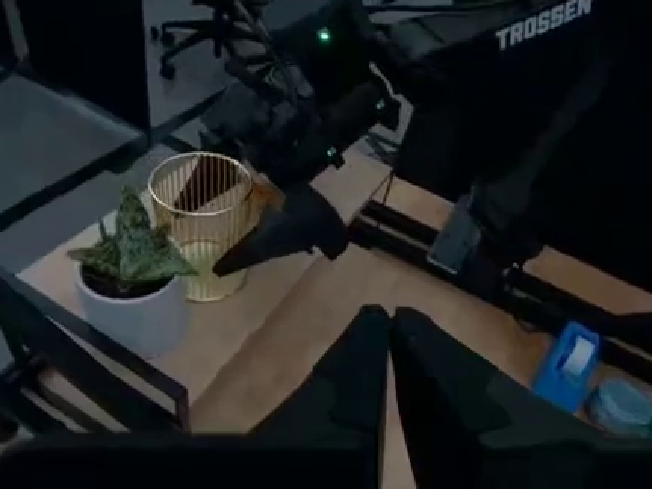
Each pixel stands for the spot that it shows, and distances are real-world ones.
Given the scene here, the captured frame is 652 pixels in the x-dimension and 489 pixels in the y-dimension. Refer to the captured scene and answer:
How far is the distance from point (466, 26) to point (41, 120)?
211.4 centimetres

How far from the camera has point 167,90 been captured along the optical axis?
2.36m

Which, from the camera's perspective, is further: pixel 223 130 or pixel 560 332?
pixel 560 332

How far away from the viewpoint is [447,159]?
89.0 centimetres

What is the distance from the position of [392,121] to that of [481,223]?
10.39 inches

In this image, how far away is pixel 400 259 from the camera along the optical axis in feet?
2.35

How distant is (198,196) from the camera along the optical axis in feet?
1.36

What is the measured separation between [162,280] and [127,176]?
1661mm

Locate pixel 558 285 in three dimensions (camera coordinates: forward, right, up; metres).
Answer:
(0.724, 0.351, -0.062)

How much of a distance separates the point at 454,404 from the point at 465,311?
2.061 feet

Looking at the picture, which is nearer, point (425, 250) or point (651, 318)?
point (651, 318)

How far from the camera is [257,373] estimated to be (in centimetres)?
55.1

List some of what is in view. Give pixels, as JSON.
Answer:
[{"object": "gold wire basket", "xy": [201, 218]}]

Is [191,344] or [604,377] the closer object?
[191,344]

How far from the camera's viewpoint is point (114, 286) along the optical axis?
1.136 ft

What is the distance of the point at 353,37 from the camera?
371 millimetres

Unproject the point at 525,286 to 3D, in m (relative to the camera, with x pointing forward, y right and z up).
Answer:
(0.691, 0.286, -0.061)

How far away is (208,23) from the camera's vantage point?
2589mm
